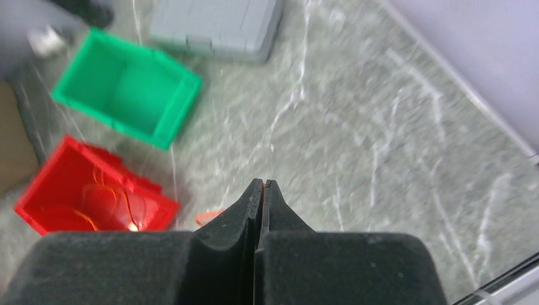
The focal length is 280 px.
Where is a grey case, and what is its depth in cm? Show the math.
Position in the image: (223, 28)
Endpoints: (149, 30), (276, 30)
Apparent size = 276 − 149 = 127 px
Actual size ≈ 20.0 cm
Distance = focal length × actual size / apparent size = 280 × 20.0 / 127 = 44.1 cm
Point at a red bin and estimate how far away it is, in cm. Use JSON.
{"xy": [84, 195], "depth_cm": 43.4}
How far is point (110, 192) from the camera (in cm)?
42.8
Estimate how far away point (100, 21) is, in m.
0.504
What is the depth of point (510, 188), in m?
0.331
